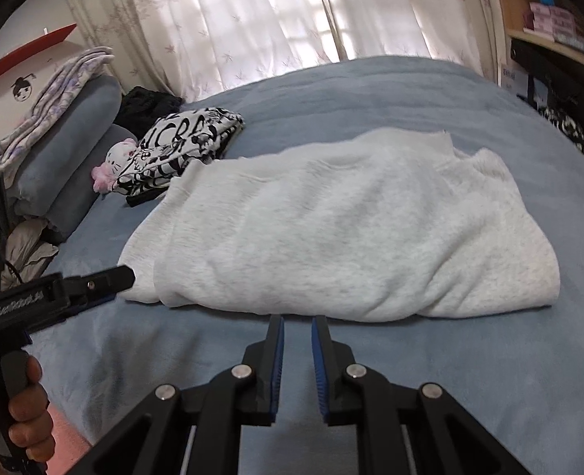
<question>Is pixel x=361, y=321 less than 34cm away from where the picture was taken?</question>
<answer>yes</answer>
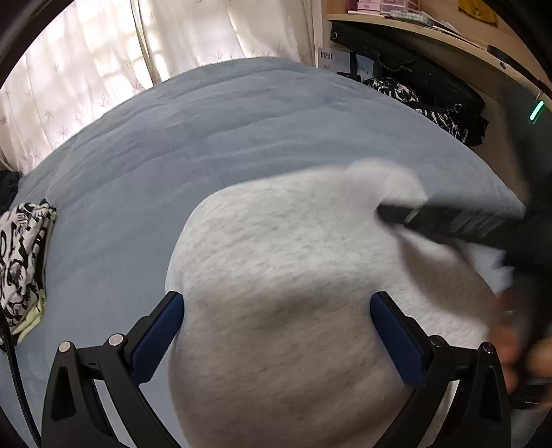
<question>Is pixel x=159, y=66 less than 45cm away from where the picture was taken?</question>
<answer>no</answer>
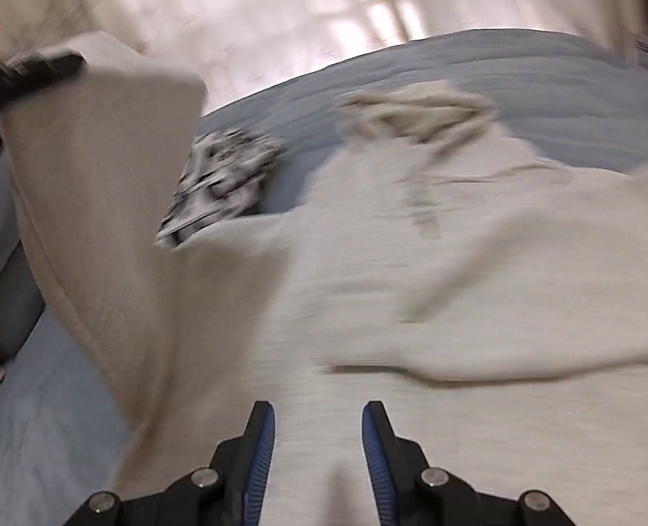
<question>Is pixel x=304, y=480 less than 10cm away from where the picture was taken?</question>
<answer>no</answer>
